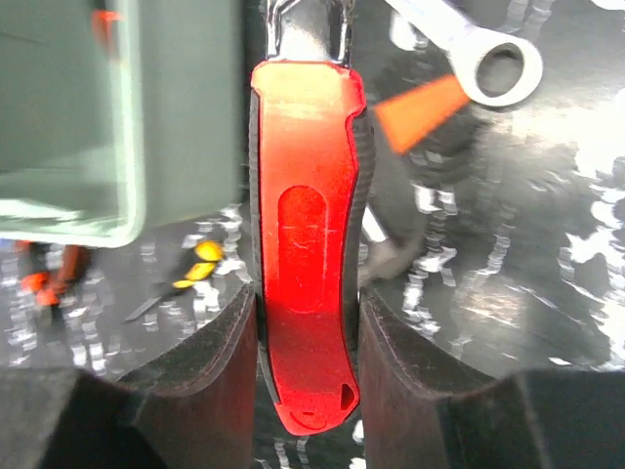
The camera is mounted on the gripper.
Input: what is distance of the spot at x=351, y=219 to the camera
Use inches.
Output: approximately 4.5 in
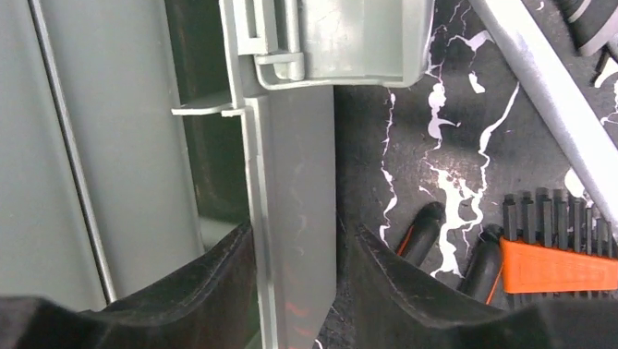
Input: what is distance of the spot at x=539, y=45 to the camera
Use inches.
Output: approximately 6.9 in
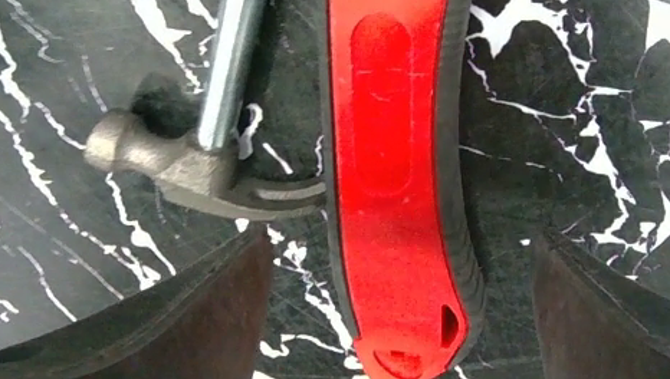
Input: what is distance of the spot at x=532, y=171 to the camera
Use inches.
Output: approximately 6.2 in
